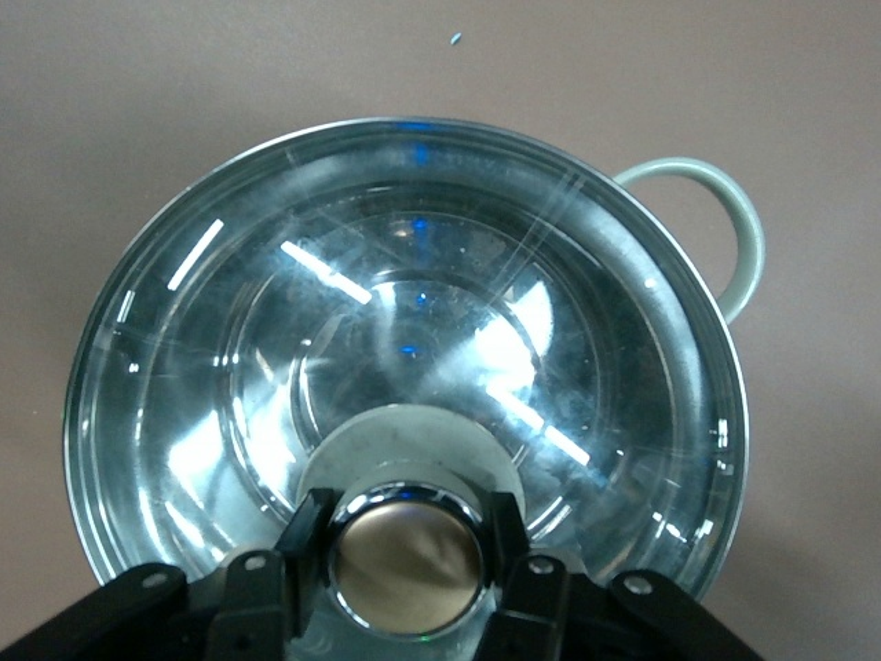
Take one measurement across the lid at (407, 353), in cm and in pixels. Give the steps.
True span: about 21.8 cm
Opposite edges: (79, 345), (736, 362)
Span in the image = sqrt((736 - 79)^2 + (362 - 345)^2) = 657 px
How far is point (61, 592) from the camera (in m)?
0.343
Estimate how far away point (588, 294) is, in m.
0.200
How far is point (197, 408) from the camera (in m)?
0.206
